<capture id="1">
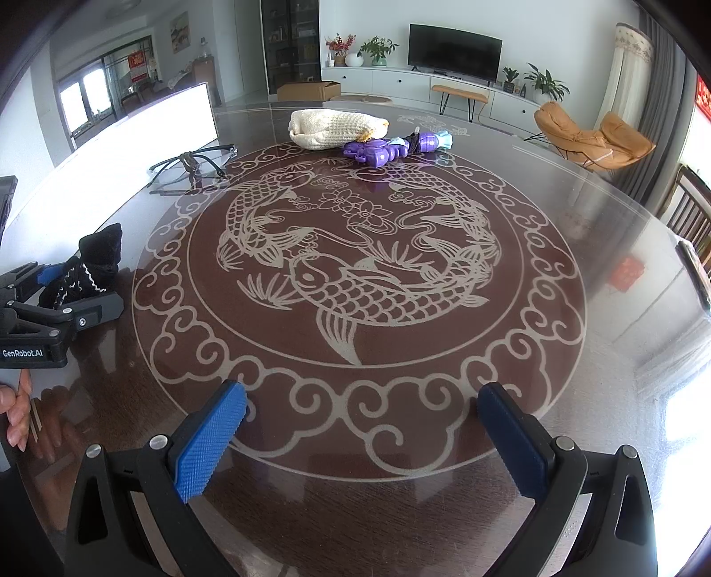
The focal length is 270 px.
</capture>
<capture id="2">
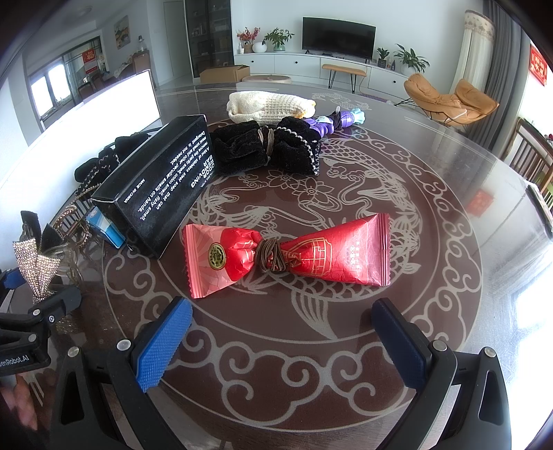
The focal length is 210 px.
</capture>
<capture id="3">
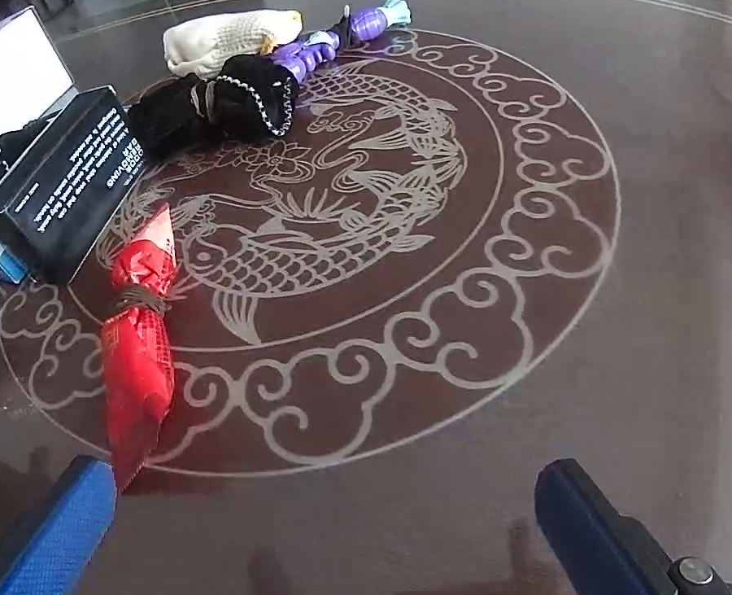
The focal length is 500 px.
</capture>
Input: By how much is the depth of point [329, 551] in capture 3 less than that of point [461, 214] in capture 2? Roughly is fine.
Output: 22 mm
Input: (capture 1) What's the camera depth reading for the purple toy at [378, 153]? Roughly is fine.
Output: 211 mm
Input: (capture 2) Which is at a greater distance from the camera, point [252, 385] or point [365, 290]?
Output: Point [365, 290]
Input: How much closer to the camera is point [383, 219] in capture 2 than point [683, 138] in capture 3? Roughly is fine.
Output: 105 mm
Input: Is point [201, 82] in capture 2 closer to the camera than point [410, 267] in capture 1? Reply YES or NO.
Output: NO
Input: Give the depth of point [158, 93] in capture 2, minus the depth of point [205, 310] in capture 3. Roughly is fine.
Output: 248 mm
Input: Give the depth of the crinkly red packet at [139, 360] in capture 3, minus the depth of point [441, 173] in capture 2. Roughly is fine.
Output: -37 mm
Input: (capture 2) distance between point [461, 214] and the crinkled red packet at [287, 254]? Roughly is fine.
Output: 192 mm
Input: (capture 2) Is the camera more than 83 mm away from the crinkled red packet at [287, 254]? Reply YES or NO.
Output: YES
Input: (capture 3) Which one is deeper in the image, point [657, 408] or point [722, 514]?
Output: Point [657, 408]
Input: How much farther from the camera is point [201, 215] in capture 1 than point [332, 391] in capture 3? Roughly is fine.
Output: 26 mm
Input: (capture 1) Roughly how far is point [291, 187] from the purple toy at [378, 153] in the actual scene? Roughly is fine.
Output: 81 mm
